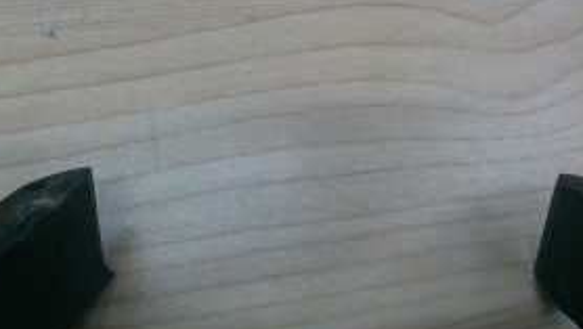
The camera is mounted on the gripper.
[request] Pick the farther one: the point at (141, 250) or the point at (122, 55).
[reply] The point at (122, 55).
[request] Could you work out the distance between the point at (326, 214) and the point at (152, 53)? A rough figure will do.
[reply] 6 cm.
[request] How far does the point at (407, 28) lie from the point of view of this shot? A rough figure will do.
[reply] 13 cm.
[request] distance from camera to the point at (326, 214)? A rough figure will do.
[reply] 10 cm.
